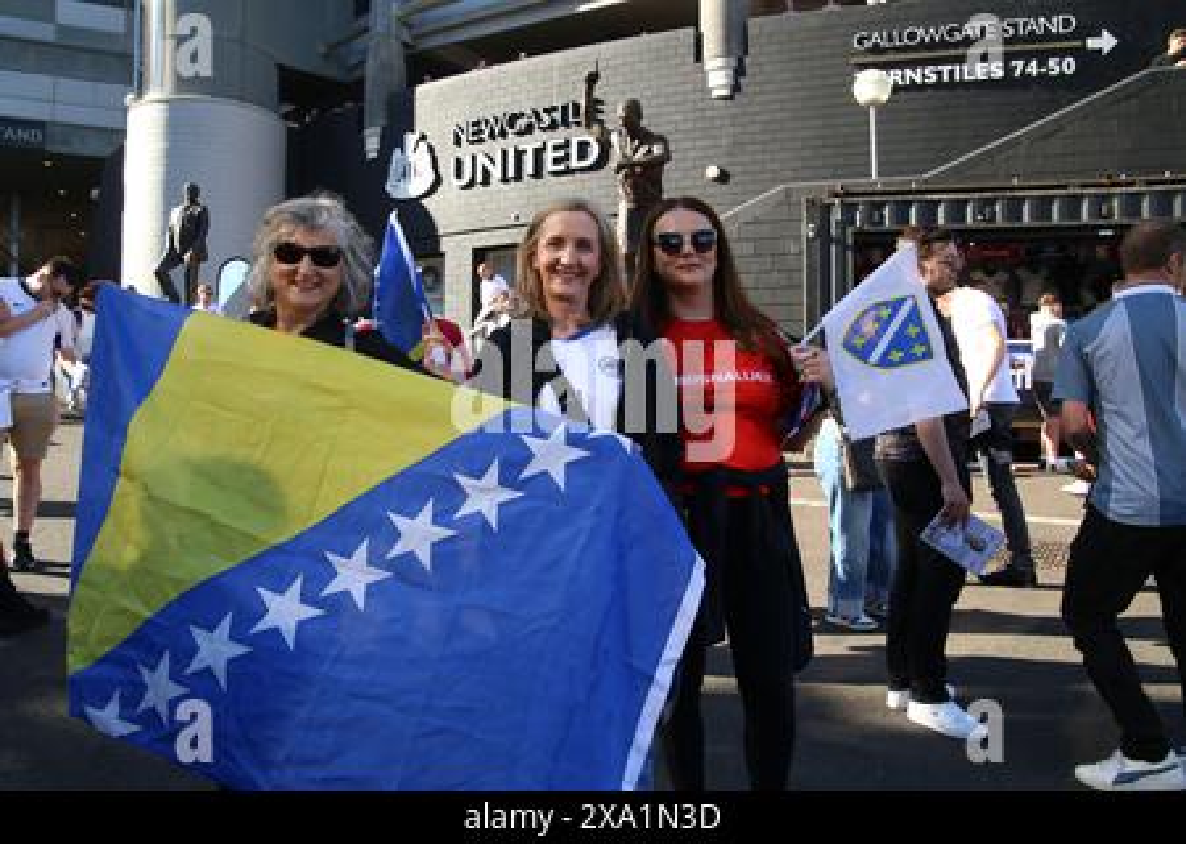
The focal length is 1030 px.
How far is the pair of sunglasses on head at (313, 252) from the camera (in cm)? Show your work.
Opposite edges: (272, 252), (342, 258)
Actual size: about 19.2 cm
Size in pixels = sqrt((342 - 272)^2 + (258 - 252)^2) = 70 px
Depth = focal length * actual size / size in pixels = 1030 * 19.2 / 70 = 282.5 cm
